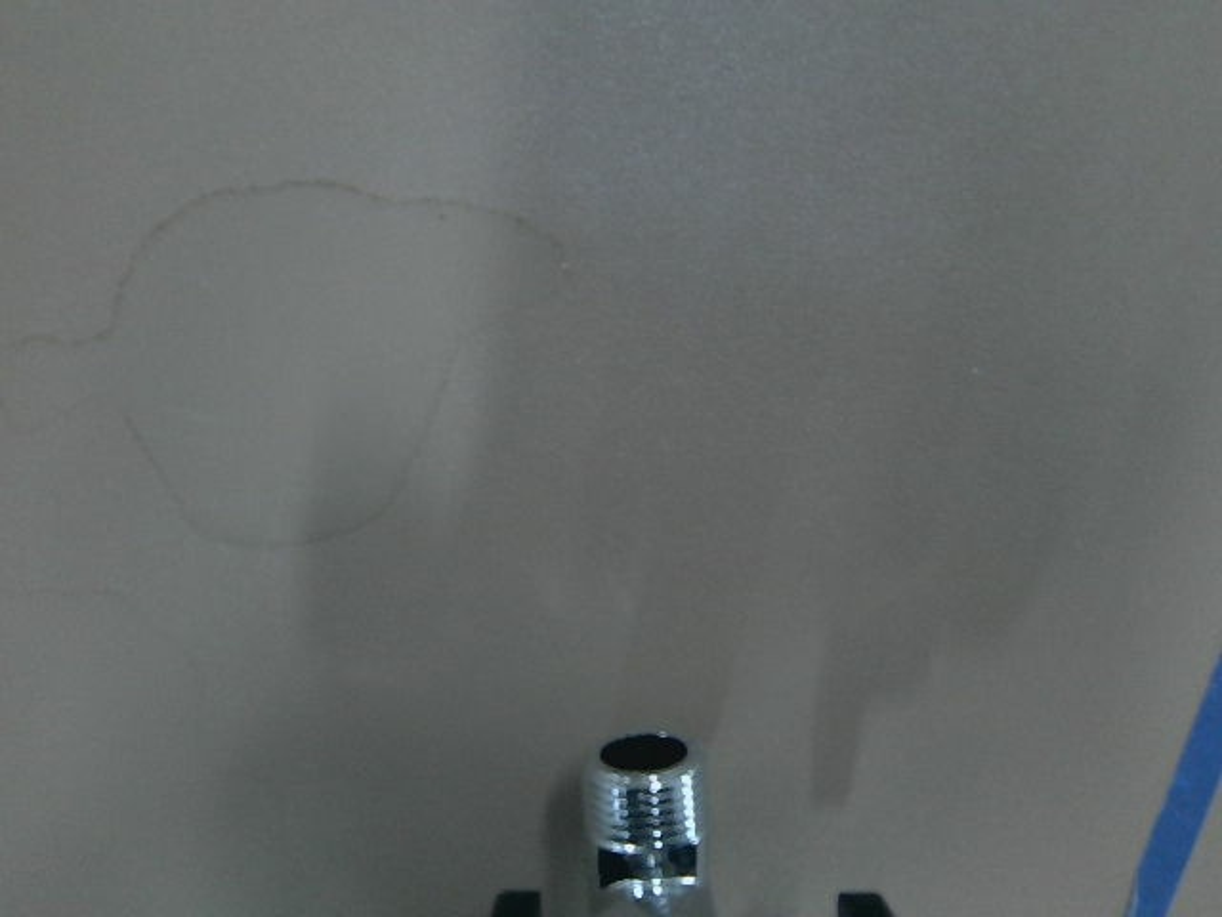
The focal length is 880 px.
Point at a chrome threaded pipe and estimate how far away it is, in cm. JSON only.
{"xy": [646, 774], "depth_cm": 14.1}
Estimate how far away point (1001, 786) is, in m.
0.181
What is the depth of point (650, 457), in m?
0.169
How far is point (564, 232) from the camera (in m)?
0.163
